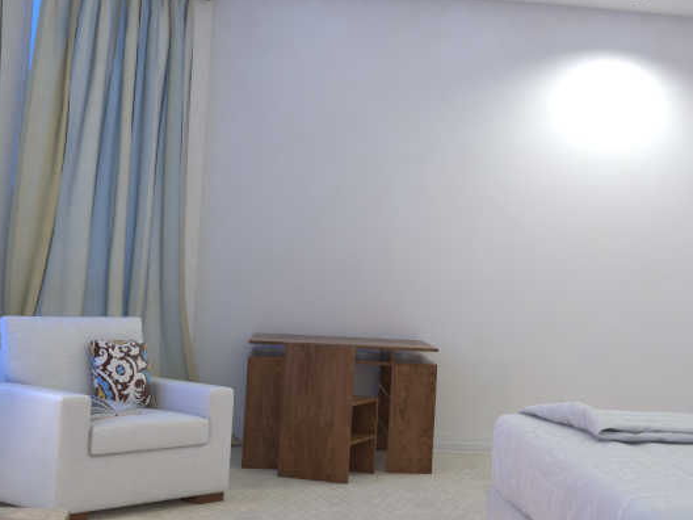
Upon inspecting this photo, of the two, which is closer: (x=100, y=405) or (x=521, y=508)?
(x=521, y=508)

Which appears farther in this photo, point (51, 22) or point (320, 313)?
point (320, 313)

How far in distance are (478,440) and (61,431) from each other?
9.19 feet

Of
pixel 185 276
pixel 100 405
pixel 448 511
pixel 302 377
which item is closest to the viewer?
pixel 100 405

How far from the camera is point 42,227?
5.52 meters

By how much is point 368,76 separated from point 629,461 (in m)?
3.99

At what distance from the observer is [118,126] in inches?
229

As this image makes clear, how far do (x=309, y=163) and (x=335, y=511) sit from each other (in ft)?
7.56

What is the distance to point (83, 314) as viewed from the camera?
5722 millimetres

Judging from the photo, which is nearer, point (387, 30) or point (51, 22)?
point (51, 22)

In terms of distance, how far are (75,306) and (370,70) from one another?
6.61 ft

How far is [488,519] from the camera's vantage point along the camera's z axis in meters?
3.65

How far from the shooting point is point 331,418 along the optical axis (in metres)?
5.25

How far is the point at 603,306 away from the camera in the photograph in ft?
21.0

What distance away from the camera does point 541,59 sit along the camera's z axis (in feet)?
21.0

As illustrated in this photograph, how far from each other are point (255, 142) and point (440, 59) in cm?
111

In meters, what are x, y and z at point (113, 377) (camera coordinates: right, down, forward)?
(-0.91, 0.46, 4.69)

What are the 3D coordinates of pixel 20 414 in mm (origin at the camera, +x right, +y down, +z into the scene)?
(-1161, 552, 4308)

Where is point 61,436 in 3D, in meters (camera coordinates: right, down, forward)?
(-0.98, 0.61, 4.16)

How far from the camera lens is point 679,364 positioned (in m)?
6.40

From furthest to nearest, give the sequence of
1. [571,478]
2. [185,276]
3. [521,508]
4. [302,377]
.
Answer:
[185,276], [302,377], [521,508], [571,478]

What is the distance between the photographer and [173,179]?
6.01 m

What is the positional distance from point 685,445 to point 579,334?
344 cm
